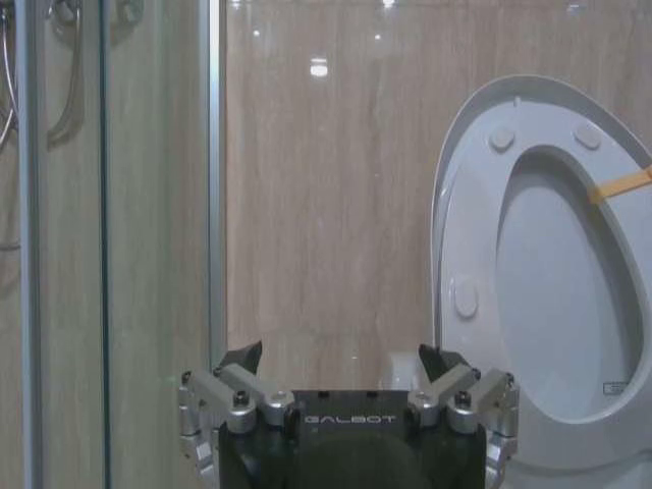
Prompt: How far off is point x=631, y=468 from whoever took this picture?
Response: Point x=631, y=468 sits about 42.1 centimeters away.

